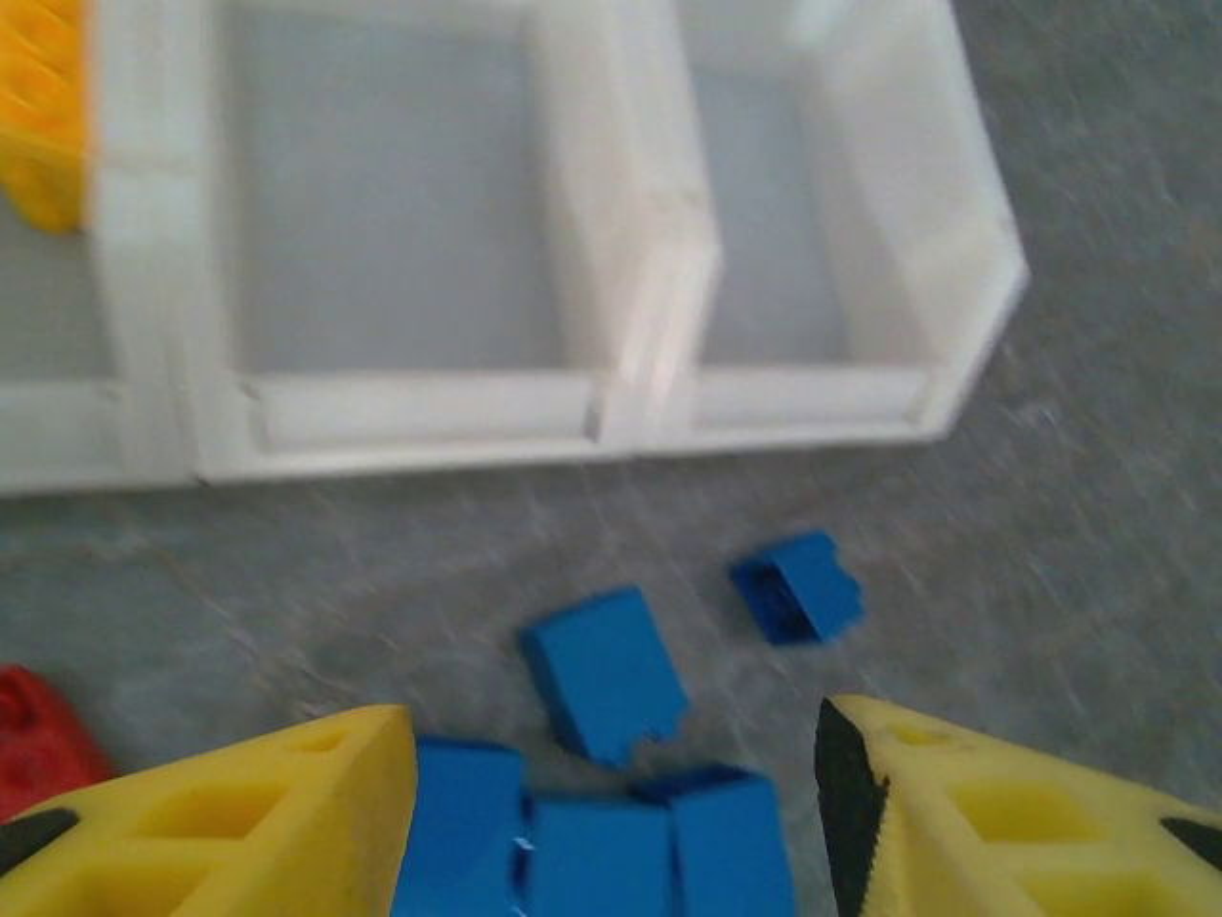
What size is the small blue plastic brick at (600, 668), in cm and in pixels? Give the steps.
True size ~ 4.0 cm
Edges: (574, 607), (633, 744)
Apparent size = sqrt((633 - 574)**2 + (744 - 607)**2) = 149 px
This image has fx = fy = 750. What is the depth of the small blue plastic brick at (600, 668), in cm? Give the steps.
Depth = focal length * true size / apparent size = 750 * 4.0 / 149 = 20.1 cm
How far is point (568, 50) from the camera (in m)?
0.238
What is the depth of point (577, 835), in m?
0.194
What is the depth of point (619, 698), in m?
0.206
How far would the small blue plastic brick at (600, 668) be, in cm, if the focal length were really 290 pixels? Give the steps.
Depth = focal length * true size / apparent size = 290 * 4.0 / 149 = 7.8 cm
